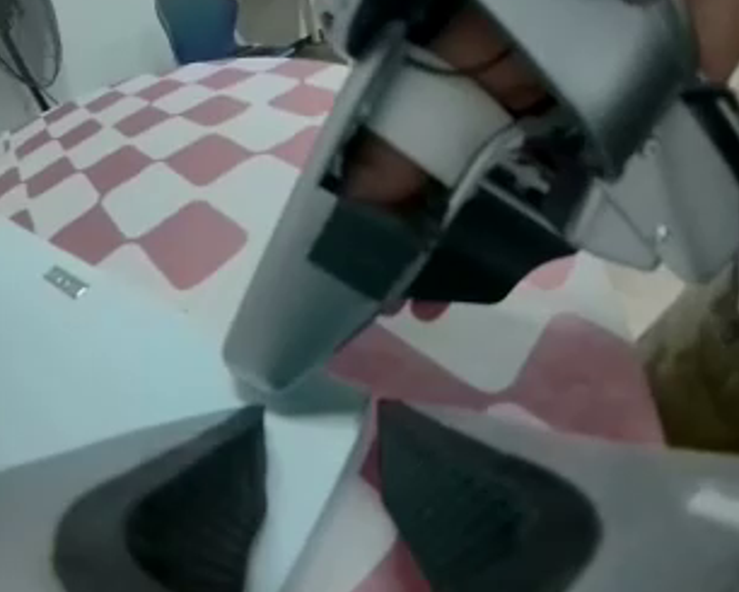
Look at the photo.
<question>Which sits in front relative to the camera, the surface at <22, 279> or the surface at <312, 100>? Return JSON.</question>
<answer>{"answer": "surface at <22, 279>"}</answer>
<question>Guess how far the surface at <522, 310> is from the lens. Measure in centimetres. Return JSON.</question>
<answer>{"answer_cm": 20.9}</answer>
<question>Distance of the surface at <170, 10> from the lens? Measure in centimetres. Return JSON.</question>
<answer>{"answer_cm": 110.6}</answer>
